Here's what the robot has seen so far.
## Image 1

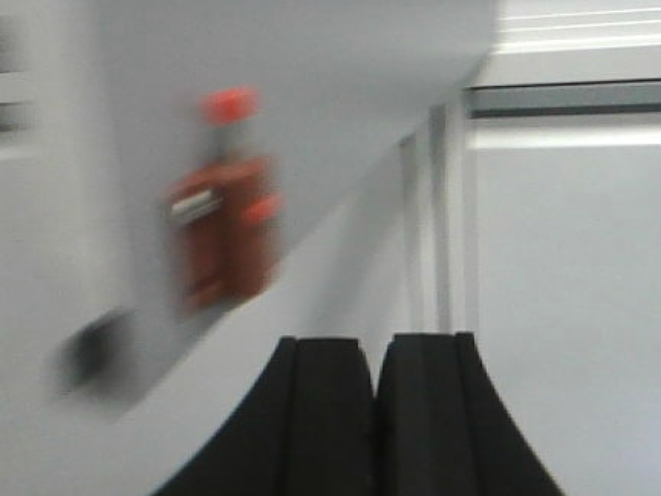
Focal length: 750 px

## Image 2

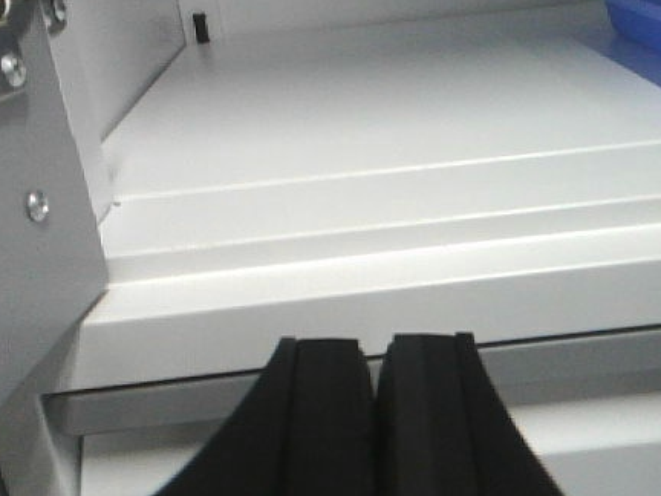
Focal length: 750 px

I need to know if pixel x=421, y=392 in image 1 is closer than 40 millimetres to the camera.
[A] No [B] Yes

A

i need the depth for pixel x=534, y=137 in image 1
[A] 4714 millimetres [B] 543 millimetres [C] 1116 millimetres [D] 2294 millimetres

B

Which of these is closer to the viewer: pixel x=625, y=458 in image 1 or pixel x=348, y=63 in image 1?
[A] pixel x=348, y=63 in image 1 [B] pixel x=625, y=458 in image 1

A

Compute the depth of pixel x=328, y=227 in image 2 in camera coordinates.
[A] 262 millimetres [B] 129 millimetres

A

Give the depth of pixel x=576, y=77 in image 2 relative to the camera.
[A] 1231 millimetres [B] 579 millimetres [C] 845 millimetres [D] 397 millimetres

D

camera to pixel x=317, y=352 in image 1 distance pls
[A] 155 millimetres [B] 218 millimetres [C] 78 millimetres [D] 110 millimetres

D

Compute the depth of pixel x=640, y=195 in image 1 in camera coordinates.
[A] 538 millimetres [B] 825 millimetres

A

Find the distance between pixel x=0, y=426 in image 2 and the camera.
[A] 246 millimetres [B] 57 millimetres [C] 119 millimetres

A

